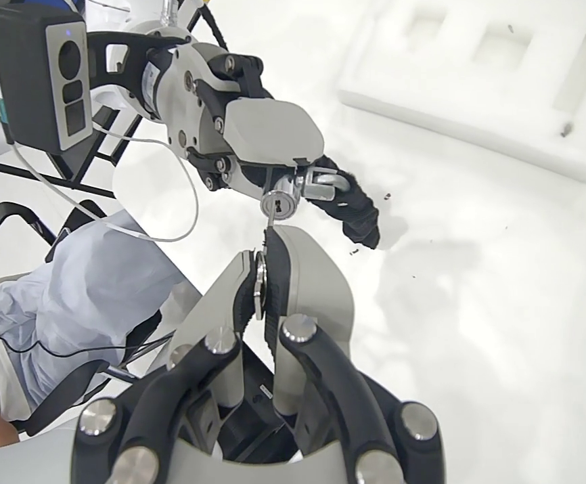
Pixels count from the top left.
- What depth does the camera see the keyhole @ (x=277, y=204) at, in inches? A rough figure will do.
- Approx. 6 in
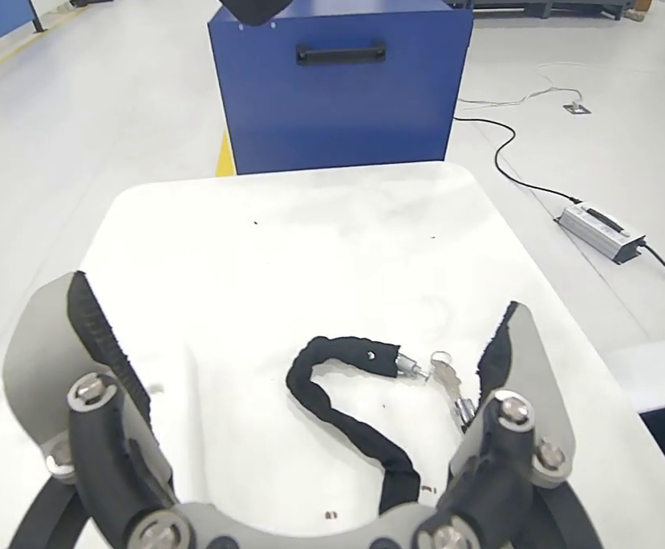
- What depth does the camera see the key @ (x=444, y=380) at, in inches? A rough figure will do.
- Approx. 15 in
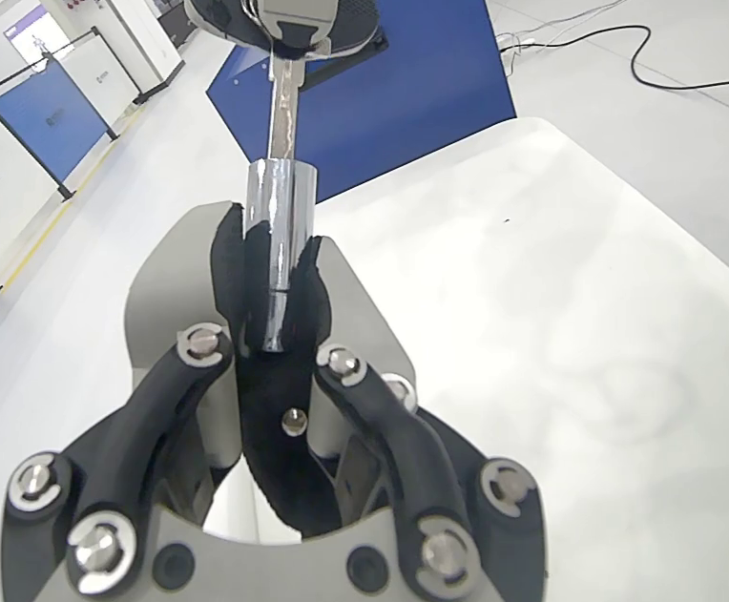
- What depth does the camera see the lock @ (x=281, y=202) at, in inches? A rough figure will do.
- Approx. 4 in
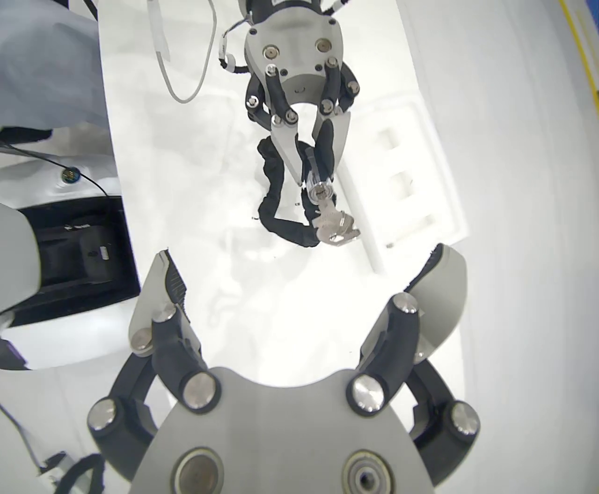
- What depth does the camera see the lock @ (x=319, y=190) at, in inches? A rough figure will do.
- Approx. 7 in
